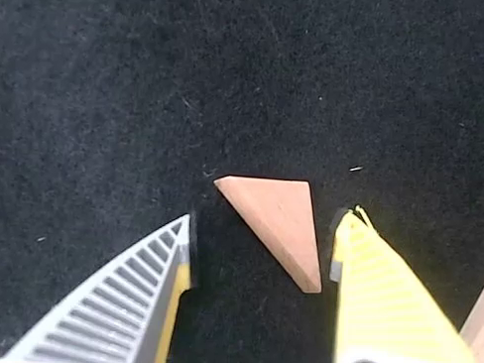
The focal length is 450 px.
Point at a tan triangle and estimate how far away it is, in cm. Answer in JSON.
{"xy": [281, 215], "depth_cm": 16.0}
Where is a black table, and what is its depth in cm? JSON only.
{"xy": [60, 48], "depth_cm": 16.6}
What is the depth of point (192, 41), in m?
0.167
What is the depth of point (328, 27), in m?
0.168
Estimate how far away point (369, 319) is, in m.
0.091
